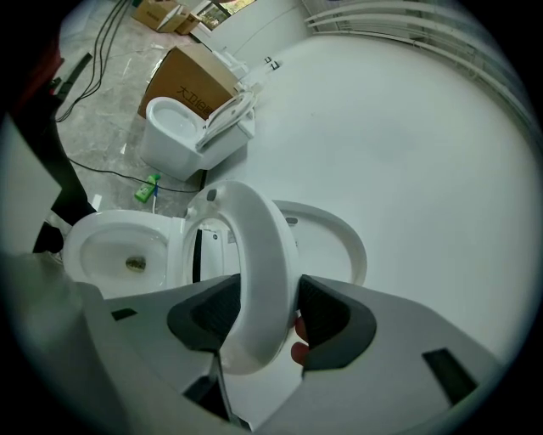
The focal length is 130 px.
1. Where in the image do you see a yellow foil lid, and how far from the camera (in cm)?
not in this picture
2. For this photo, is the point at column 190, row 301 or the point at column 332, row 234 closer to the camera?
point at column 190, row 301
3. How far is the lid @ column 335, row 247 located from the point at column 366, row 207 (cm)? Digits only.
16.6
